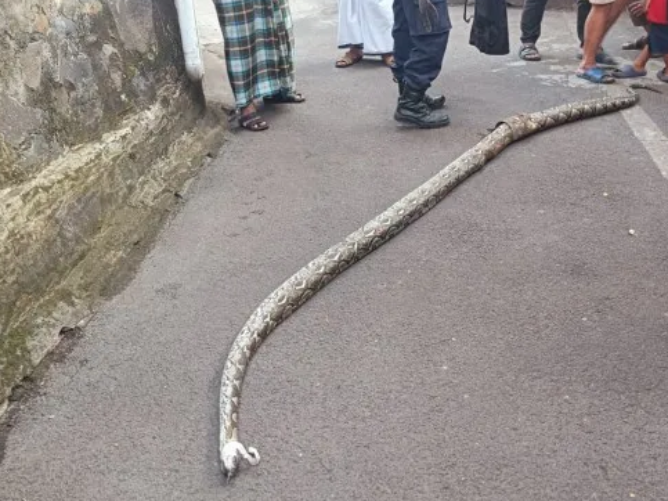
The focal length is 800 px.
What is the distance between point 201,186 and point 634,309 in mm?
2783

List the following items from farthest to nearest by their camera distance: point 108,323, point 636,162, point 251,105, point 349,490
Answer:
point 251,105
point 636,162
point 108,323
point 349,490

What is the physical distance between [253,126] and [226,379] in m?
3.18

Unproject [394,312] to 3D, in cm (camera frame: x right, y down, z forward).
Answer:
(27, 27, 351)

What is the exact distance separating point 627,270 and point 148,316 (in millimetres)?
2208

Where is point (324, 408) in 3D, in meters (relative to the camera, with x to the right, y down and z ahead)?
(-0.03, 0.58, 2.94)

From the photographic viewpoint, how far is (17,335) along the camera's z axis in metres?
3.37

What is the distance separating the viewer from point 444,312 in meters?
3.47

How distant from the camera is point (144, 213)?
4.51 m

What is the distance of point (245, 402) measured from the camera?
9.88 feet

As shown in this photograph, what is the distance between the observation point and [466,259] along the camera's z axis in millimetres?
3889

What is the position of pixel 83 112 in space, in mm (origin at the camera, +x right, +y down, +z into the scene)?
(-1302, -717, 4198)

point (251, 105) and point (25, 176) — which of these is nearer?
point (25, 176)

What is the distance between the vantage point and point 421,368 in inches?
122

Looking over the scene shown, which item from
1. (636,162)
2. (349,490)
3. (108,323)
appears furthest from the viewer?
(636,162)

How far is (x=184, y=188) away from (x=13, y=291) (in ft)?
5.65

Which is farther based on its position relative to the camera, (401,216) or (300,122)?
(300,122)

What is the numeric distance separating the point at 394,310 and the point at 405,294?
0.15 m

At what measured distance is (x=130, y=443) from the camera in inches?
113

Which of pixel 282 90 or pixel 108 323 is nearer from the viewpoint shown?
pixel 108 323

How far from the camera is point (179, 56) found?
547 cm

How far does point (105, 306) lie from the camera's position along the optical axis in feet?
12.4

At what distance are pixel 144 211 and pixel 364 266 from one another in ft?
4.55
